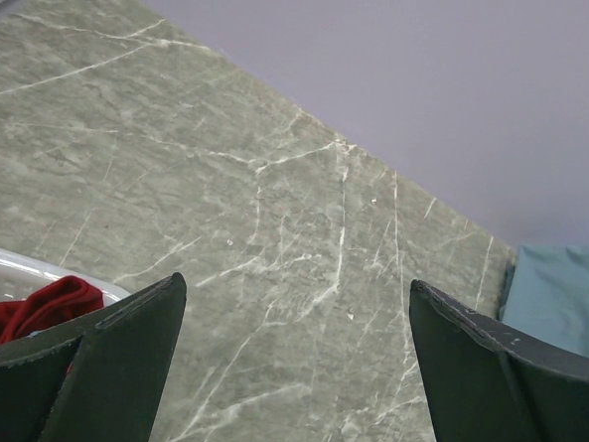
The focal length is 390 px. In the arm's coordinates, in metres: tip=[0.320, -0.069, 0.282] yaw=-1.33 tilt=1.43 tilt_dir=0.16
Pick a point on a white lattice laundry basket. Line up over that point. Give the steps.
White lattice laundry basket: at (25, 262)
Spot straight below the gripper: (148, 386)
Gap right in the picture ~ -0.110 m
Gap up in the picture ~ 0.051 m
Picture right, in the arm's axes = (cos(yaw), sin(yaw)) = (cos(-1.33), sin(-1.33)) = (0.238, -0.971)
Picture up, in the arm's axes = (-sin(yaw), cos(yaw)) = (0.971, 0.238)
Move = gap right * picture right + gap up * picture up = -0.110 * (0.238, -0.971) + 0.051 * (0.971, 0.238) = (0.023, 0.119) m
Goal = tip + move = (0.320, -0.069) + (0.023, 0.119) = (0.343, 0.050) m
Distance to move = sqrt(0.023**2 + 0.119**2) = 0.121 m
Lined up before the move (within 0.02 m)? 0.121 >= 0.02, so no
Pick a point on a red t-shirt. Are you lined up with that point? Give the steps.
Red t-shirt: at (45, 303)
Spot straight below the gripper: (148, 386)
Gap right in the picture ~ -0.089 m
Gap up in the picture ~ 0.020 m
Picture right, in the arm's axes = (cos(yaw), sin(yaw)) = (cos(-1.33), sin(-1.33)) = (0.238, -0.971)
Picture up, in the arm's axes = (-sin(yaw), cos(yaw)) = (0.971, 0.238)
Move = gap right * picture right + gap up * picture up = -0.089 * (0.238, -0.971) + 0.020 * (0.971, 0.238) = (-0.002, 0.091) m
Goal = tip + move = (0.320, -0.069) + (-0.002, 0.091) = (0.318, 0.022) m
Distance to move = sqrt((-0.002)**2 + 0.091**2) = 0.091 m
Lined up (within 0.02 m)? 0.091 >= 0.02, so no
